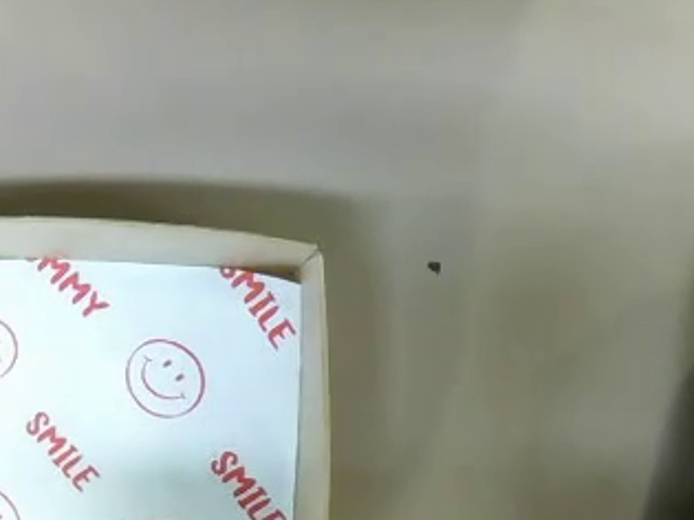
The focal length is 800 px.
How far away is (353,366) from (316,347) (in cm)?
1.3

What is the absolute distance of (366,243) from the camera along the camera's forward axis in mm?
160

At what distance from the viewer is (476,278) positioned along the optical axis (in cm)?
16.0

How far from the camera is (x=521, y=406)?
0.16 meters

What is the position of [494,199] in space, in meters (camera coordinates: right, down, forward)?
(0.029, -0.012, 0.157)

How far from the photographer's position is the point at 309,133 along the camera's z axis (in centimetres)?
15.8

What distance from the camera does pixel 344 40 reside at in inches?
6.10

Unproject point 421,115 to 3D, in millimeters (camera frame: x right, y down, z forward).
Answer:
(15, -29, 156)

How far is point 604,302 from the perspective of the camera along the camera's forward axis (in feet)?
0.52

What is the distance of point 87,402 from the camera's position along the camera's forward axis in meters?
0.17

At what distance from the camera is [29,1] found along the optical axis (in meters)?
0.16

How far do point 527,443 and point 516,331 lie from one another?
2.5 centimetres

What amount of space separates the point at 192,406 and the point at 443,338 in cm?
5.5

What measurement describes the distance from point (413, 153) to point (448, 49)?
0.072 feet

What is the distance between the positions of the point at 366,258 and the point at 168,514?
0.241ft

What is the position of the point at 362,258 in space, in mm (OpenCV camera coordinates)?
(3, 0, 161)

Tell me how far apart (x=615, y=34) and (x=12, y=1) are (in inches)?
4.95

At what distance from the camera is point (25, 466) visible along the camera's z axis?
173 millimetres
